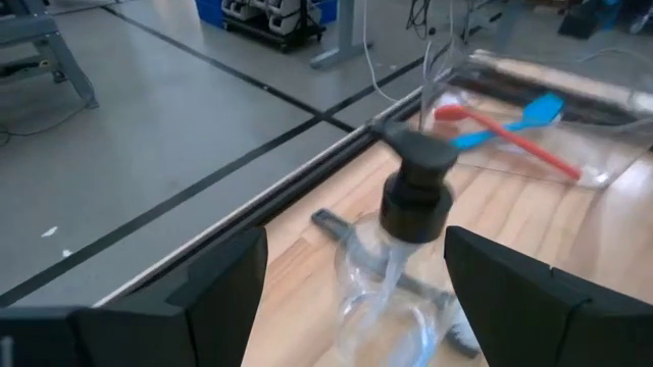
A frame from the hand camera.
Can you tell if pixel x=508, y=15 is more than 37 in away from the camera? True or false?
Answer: True
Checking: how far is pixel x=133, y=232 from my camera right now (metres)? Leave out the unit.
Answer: 1.411
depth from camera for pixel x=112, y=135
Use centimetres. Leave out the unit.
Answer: 192.3
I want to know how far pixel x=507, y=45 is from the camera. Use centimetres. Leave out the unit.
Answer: 196.9
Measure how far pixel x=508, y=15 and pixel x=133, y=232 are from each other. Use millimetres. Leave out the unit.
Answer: 2254
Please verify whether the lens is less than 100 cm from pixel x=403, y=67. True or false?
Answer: False
